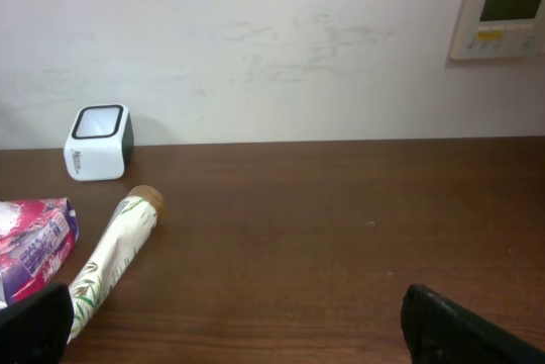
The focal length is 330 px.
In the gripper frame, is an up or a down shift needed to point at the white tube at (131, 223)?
down
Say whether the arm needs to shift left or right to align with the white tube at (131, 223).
left
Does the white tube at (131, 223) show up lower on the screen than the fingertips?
no
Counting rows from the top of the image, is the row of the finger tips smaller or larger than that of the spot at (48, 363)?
smaller
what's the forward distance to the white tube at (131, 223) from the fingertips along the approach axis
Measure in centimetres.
21.9
